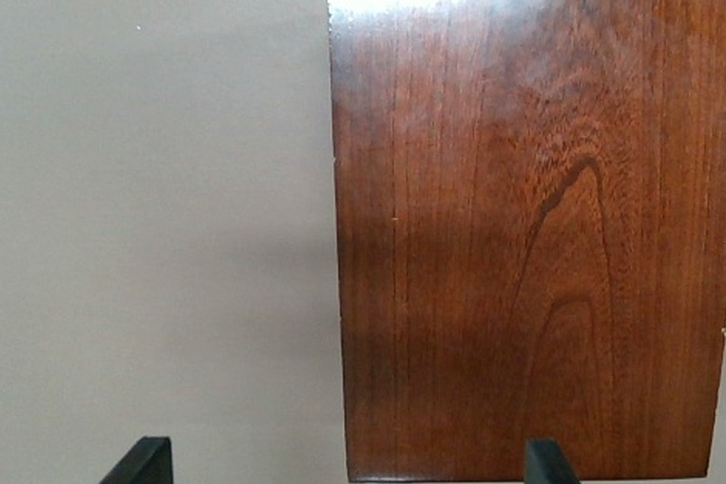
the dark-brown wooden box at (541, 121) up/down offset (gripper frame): Up 0.110 meters.
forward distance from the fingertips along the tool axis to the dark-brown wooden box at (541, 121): 0.211 meters.
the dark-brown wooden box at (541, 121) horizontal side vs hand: Right.
